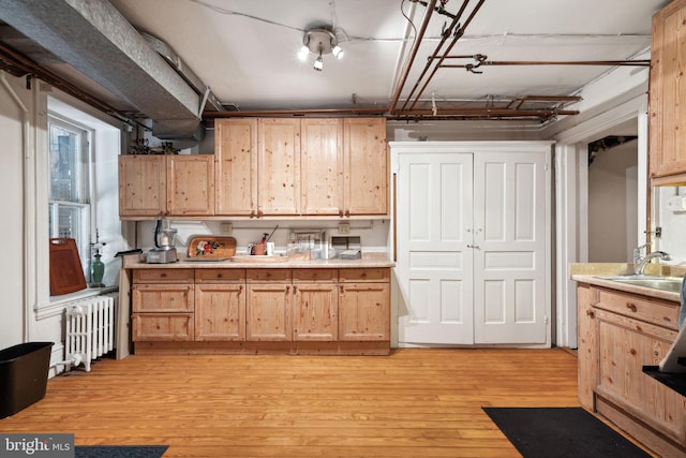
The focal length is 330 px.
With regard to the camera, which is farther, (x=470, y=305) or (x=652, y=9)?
(x=470, y=305)

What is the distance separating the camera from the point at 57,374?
295 cm

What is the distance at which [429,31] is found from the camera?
241cm

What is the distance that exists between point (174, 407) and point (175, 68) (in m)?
2.62

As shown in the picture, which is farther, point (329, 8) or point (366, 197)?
point (366, 197)

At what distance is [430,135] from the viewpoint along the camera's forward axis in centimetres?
402

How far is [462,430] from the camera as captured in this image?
2.15 metres

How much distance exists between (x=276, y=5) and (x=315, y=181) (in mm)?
1789

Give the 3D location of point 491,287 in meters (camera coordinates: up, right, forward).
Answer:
(-0.63, 1.59, 3.57)

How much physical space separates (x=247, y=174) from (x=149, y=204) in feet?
3.66

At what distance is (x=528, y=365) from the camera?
3.17 meters

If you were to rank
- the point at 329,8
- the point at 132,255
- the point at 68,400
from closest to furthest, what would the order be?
1. the point at 329,8
2. the point at 68,400
3. the point at 132,255

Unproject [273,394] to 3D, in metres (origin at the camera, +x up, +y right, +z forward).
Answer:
(-1.29, -0.54, 2.61)

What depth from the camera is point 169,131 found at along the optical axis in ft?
11.8

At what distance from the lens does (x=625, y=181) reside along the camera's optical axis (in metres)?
4.25

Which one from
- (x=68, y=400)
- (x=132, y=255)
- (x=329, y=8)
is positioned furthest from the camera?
(x=132, y=255)

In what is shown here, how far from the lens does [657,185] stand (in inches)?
82.4

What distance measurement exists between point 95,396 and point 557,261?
4523 millimetres

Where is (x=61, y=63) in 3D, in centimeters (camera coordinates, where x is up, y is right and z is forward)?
(136, -231, 274)

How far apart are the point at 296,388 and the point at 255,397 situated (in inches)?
12.8

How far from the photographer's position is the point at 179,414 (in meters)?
2.33

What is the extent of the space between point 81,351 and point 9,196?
1.44m
